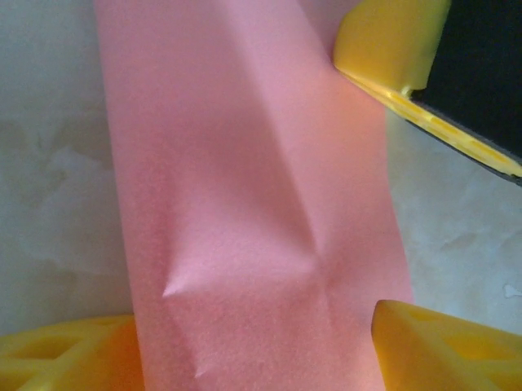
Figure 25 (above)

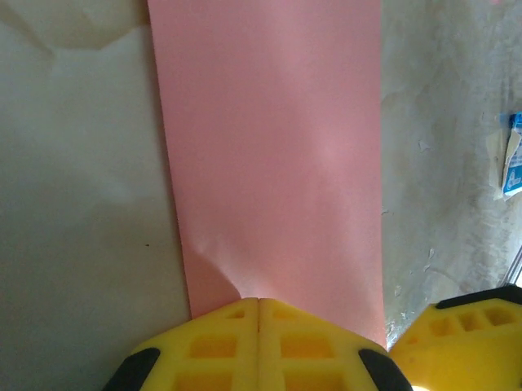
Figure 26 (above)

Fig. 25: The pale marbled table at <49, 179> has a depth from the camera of 76 mm.
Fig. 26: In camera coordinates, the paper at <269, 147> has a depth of 93 mm.
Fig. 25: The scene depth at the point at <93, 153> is 78 mm.
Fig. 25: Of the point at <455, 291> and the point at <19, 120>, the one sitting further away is the point at <455, 291>.
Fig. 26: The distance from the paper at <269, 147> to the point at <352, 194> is 50 mm.
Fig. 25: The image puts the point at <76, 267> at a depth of 80 mm.
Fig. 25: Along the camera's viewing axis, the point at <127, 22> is 77 mm out.
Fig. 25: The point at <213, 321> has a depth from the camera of 92 mm.
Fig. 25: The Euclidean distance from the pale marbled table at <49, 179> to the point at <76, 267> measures 23 mm.
